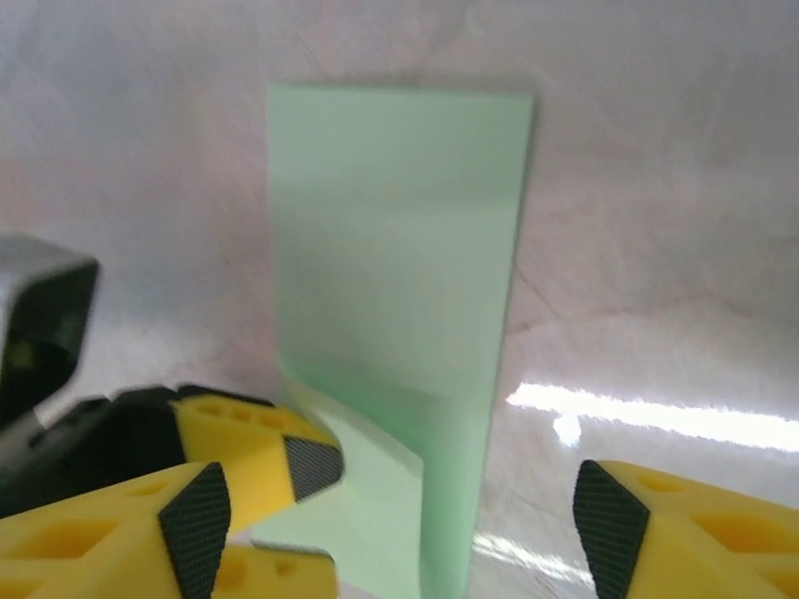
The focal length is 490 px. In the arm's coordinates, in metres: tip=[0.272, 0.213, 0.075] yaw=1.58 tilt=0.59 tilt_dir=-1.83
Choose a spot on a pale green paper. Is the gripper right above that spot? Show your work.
Pale green paper: at (395, 186)
Going straight down, the gripper lands at: (519, 361)
Gap right in the picture ≈ -0.042 m
Gap up in the picture ≈ 0.049 m
Picture right, in the arm's axes = (cos(yaw), sin(yaw)) = (cos(1.58), sin(1.58)) = (-0.009, 1.000)
Picture up, in the arm's axes = (-sin(yaw), cos(yaw)) = (-1.000, -0.009)
Move = gap right · picture right + gap up · picture up = -0.042 · (-0.009, 1.000) + 0.049 · (-1.000, -0.009) = (-0.049, -0.042) m
Goal = tip + move = (0.272, 0.213) + (-0.049, -0.042) = (0.223, 0.171) m
Length of the move = √((-0.049)² + (-0.042)²) = 0.065 m
Lined up (within 0.02 m)? 0.065 ≥ 0.02, so no
